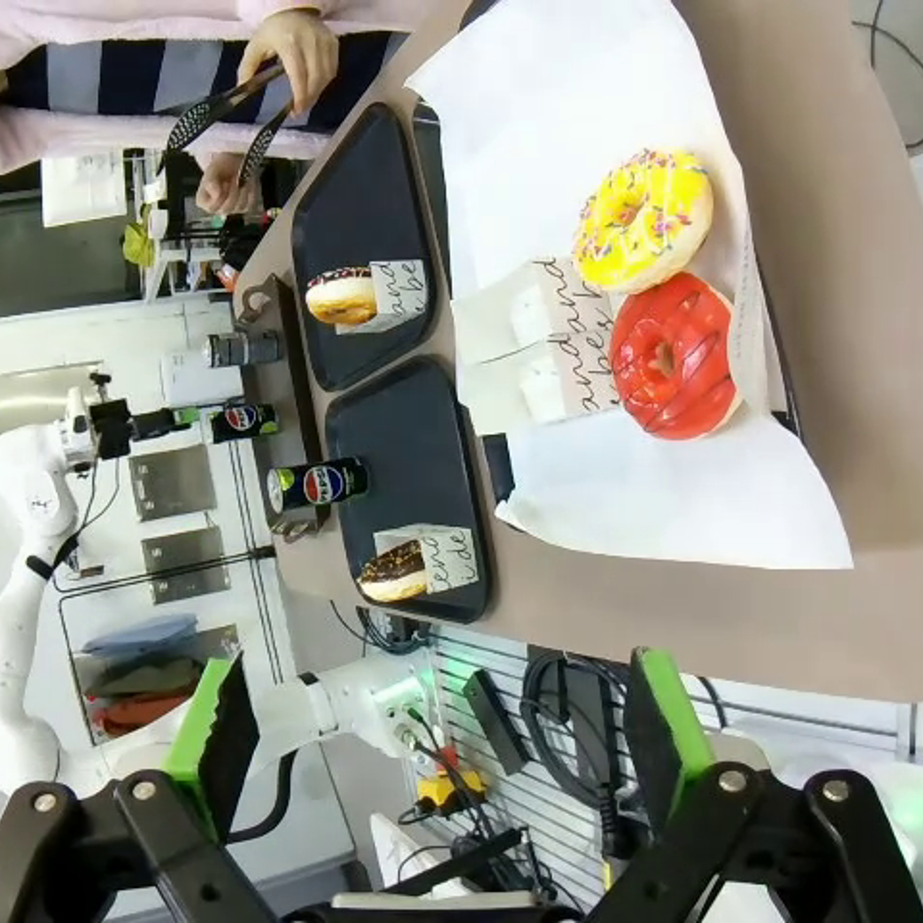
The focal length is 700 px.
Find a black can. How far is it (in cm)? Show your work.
Position in the image: (249, 422)
Edge pixels: (212, 427), (275, 417)
Size in pixels = sqrt((275 - 212)**2 + (427 - 417)**2) = 64 px
True size ~ 10.5 cm
Distance = focal length * true size / size in pixels = 700 * 10.5 / 64 = 114.8 cm
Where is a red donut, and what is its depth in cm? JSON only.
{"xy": [672, 327], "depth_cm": 35.5}
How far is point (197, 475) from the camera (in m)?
3.391
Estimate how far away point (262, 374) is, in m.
1.154
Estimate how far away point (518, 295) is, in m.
0.457
